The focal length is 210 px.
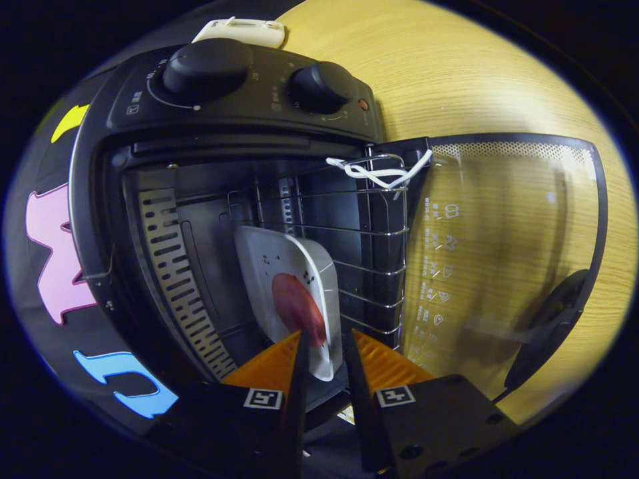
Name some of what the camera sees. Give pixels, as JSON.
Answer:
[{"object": "wire rack", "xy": [373, 233]}, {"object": "white plate", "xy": [267, 259]}, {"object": "black toaster oven", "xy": [227, 100]}, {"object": "white cord", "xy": [377, 173]}, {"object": "wooden table", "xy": [460, 73]}]

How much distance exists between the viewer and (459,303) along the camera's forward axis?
0.13 metres

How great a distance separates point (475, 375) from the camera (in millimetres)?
111

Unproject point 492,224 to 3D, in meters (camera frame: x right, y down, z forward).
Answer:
(0.115, -0.012, 0.108)

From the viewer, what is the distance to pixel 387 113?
13.8cm

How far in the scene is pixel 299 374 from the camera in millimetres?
80

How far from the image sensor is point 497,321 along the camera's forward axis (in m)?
0.11

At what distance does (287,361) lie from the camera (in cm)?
9.3

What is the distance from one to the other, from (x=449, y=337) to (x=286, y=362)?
12.8cm

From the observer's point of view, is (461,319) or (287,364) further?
(461,319)

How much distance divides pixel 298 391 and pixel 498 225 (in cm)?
15.8

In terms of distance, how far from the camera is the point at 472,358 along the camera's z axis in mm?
115

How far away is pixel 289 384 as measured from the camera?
70 millimetres

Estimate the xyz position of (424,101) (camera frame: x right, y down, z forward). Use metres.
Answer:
(0.081, -0.126, 0.118)

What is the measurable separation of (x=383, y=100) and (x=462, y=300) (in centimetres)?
19.4

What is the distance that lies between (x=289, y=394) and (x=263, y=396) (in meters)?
0.01
